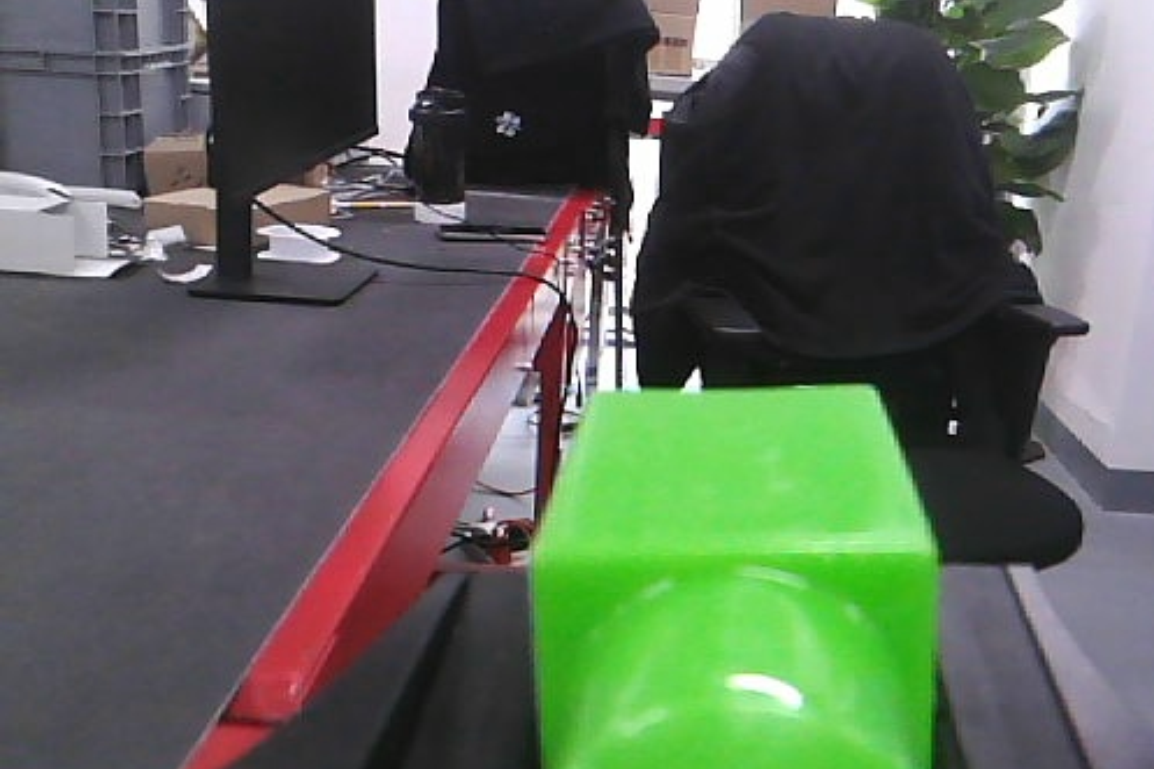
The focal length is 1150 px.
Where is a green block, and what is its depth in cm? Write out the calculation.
Position in the image: (734, 509)
Edges: (535, 656), (939, 656)
Size in the image = 939 - 535 = 404 px
True size ≈ 3.0 cm
Distance from the camera = focal length · true size / size in the image = 1150 · 3.0 / 404 = 8.5 cm
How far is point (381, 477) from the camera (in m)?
0.883
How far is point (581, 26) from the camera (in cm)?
223.7
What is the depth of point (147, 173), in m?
1.825
